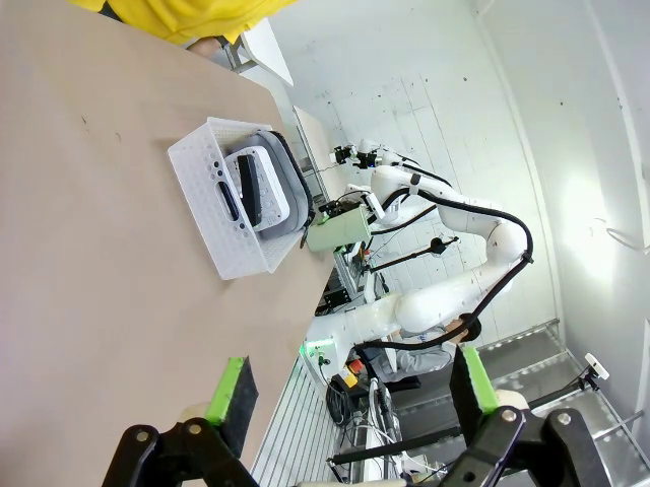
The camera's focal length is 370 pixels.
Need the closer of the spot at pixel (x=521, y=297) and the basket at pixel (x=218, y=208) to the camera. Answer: the basket at pixel (x=218, y=208)
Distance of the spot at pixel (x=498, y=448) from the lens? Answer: 7.3cm
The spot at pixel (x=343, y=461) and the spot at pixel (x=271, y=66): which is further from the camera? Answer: the spot at pixel (x=271, y=66)
